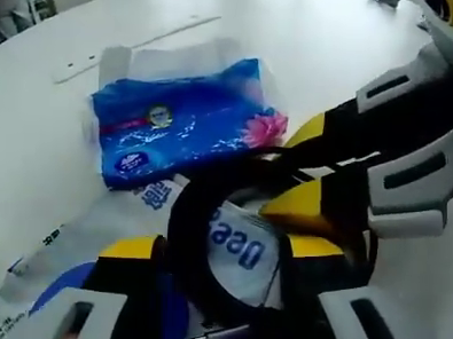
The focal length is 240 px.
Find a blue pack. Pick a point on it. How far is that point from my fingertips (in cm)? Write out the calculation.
Where the fingertips would meet: pixel (209, 228), depth ≈ 12.4 cm
Blue pack: pixel (165, 126), depth ≈ 16.5 cm
Ahead = object depth - fingertip depth = 16.5 - 12.4 = 4.1 cm
Right of the fingertips ≈ -3.1 cm
Down from the fingertips ≈ -5.6 cm
Straight-line distance = √(ahead² + right² + down²) = √(4.1² + (-3.1)² + (-5.6)²) = 7.6 cm
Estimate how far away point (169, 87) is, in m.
0.172
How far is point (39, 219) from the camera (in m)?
0.132
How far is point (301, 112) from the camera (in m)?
0.204
